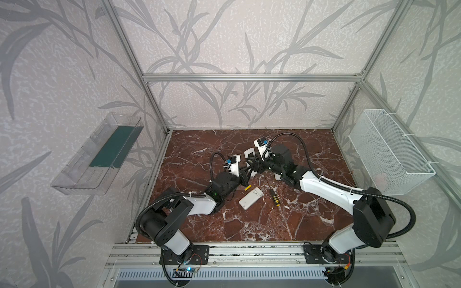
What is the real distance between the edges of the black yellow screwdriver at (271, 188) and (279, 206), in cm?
9.9
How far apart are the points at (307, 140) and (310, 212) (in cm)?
48.9
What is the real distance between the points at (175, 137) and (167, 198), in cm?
81.6
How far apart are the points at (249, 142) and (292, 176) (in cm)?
59.5
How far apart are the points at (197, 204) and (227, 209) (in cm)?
36.9
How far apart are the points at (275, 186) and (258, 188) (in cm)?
9.7
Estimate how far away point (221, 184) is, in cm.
66.3
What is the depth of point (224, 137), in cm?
120.7
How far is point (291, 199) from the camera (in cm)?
92.5
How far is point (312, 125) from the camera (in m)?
1.288
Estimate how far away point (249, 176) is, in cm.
81.3
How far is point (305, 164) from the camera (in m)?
1.067
